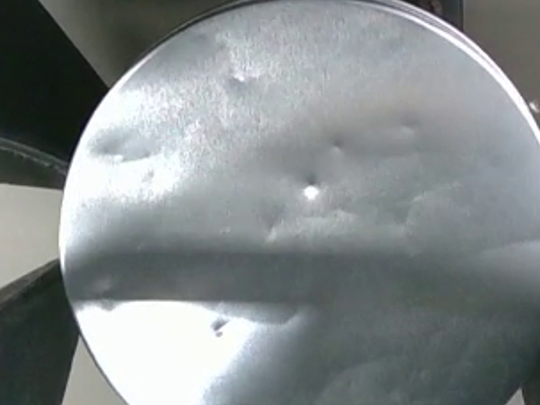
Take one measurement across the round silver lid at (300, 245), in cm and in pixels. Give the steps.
Actual size ~ 8.0 cm
Edges: (92, 350), (535, 129)
Size in the image = sqrt((535 - 92)**2 + (350 - 129)**2) = 495 px
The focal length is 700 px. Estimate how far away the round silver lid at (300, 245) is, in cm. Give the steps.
Depth = focal length * actual size / size in the image = 700 * 8.0 / 495 = 11.3 cm
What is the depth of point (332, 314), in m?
0.11
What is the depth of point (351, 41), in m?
0.10
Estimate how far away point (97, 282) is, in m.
0.11
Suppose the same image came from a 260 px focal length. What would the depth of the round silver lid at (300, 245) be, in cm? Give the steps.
Depth = focal length * actual size / size in the image = 260 * 8.0 / 495 = 4.2 cm
